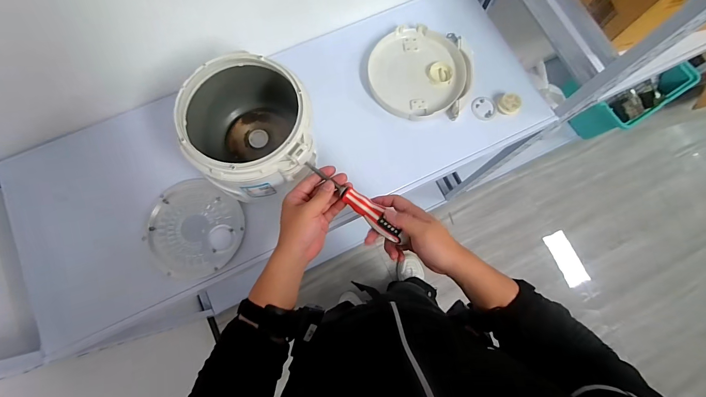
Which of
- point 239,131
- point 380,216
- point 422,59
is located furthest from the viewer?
point 422,59

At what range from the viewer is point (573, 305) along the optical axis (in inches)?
63.17

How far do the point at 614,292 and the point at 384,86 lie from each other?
1722mm

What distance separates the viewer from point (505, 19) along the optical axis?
141.1 cm

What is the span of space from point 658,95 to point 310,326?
5.700 ft

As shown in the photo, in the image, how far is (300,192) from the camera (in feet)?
1.592

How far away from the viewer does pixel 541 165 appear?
1.719 metres

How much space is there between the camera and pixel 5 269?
628 mm

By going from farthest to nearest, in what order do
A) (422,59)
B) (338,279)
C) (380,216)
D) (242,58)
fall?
1. (338,279)
2. (422,59)
3. (242,58)
4. (380,216)

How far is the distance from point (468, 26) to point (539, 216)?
1219 mm

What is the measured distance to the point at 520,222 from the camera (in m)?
1.640

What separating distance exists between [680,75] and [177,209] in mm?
1967

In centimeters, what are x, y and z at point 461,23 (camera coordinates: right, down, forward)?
(25.6, -41.4, 77.0)

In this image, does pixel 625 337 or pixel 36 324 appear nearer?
pixel 36 324

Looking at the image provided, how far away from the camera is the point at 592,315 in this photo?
1645 mm

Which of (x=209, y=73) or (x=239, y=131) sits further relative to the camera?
(x=239, y=131)

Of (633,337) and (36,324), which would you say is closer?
(36,324)

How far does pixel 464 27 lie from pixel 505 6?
2.703 feet

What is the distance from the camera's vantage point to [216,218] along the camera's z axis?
24.87 inches

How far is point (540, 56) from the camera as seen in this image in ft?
4.566

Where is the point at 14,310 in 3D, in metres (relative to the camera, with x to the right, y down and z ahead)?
(-0.626, 0.208, 0.604)

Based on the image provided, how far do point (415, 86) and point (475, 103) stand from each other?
0.136 metres

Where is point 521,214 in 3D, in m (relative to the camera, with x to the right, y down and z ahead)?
(0.851, 0.080, 1.652)
